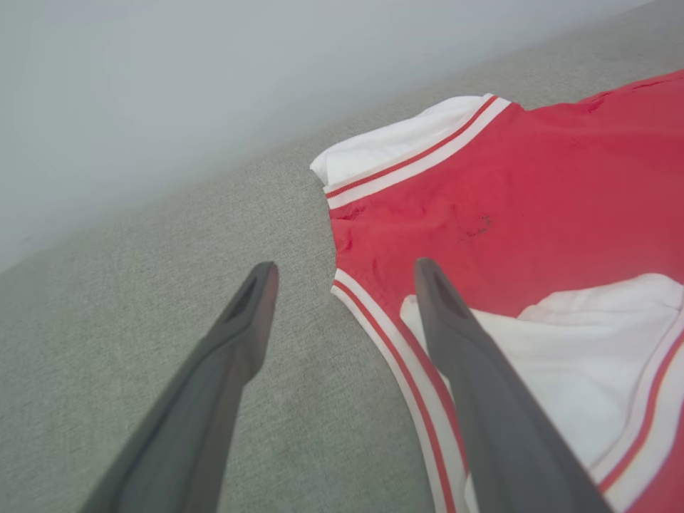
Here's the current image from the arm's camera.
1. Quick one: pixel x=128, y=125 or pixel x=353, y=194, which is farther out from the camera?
Pixel x=128, y=125 is the farther one.
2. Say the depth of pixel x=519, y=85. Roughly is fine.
It's about 317 mm away.
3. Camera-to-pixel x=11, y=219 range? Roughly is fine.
459 mm.
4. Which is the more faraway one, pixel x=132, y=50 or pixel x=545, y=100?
Pixel x=132, y=50 is farther.
